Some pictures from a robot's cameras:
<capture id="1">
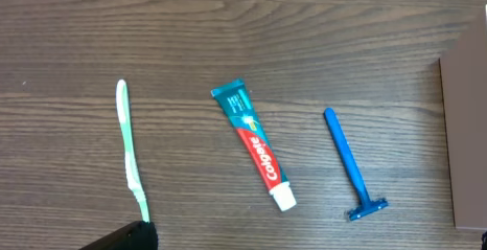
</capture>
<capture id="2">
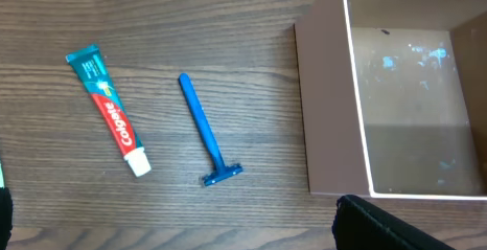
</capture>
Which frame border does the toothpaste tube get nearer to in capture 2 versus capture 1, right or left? left
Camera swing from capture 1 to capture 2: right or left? right
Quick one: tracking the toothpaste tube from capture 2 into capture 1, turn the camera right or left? right
